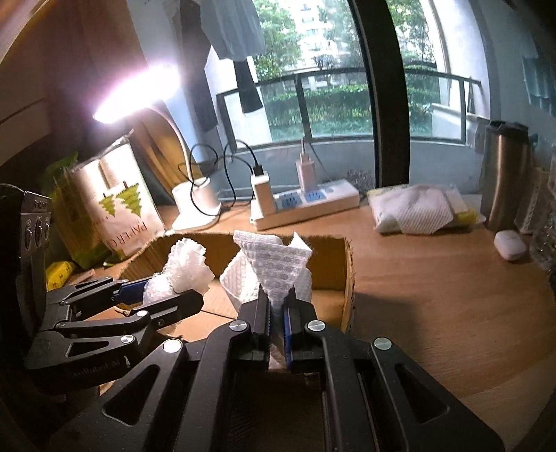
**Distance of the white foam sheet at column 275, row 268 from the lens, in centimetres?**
10.7 cm.

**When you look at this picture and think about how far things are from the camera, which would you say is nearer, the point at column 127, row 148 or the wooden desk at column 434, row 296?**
The wooden desk at column 434, row 296.

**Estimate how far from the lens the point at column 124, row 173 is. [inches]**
12.4 in.

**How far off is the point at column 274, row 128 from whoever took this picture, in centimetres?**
49.2 cm.

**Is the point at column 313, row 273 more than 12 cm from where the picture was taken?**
Yes.

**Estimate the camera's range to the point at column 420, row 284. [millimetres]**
196 mm.

